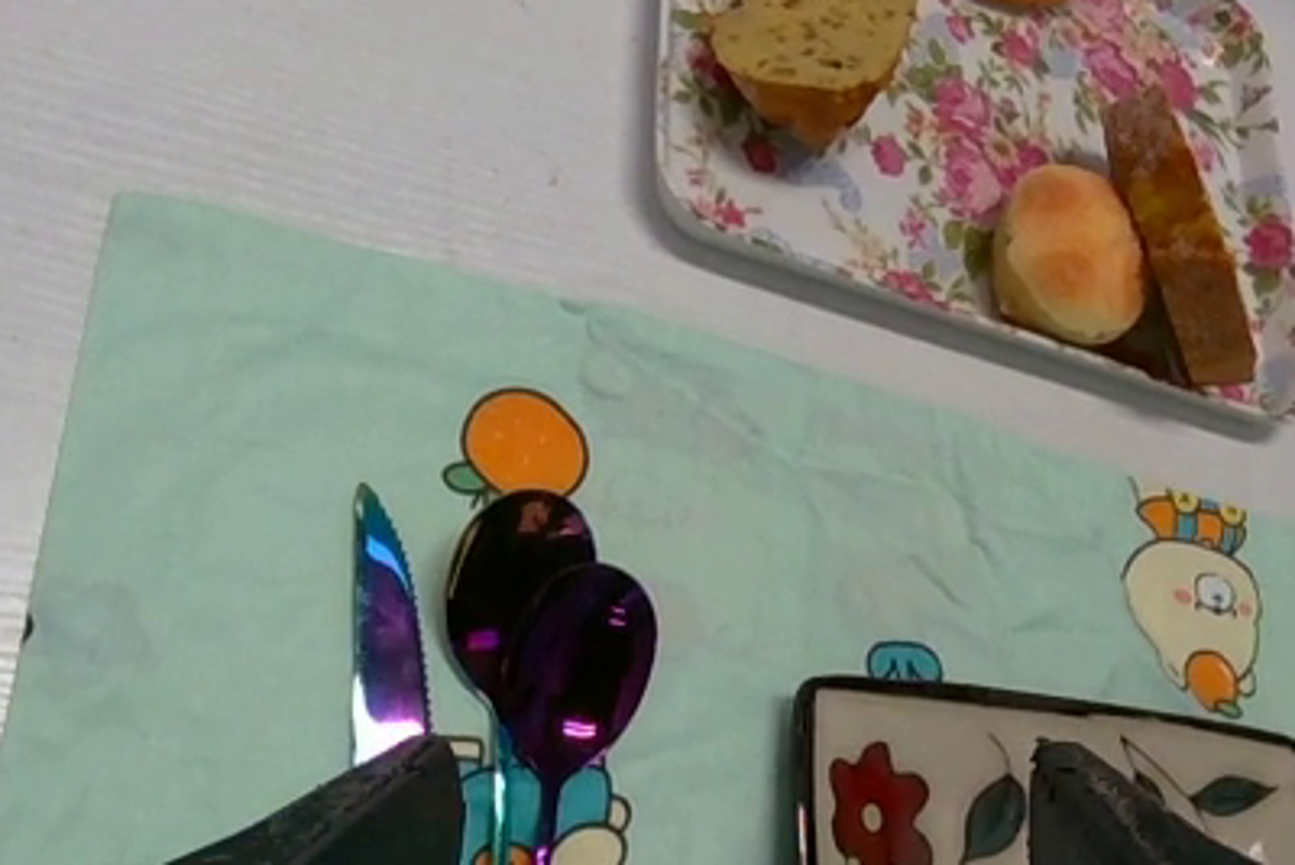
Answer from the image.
Which has the lower depth value, the purple spoon at pixel (584, 646) or the plate at pixel (998, 92)?
Options: the purple spoon | the plate
Answer: the purple spoon
Say how far the knife at pixel (390, 685) is from the purple spoon at pixel (584, 646).
Options: 19mm | 49mm | 30mm | 78mm
Answer: 49mm
Estimate the camera's range to the knife at pixel (390, 685).
Options: 502mm | 314mm | 197mm
Answer: 314mm
Can I get the width of the bread at pixel (1063, 254)?
Options: 35mm | 53mm
Answer: 53mm
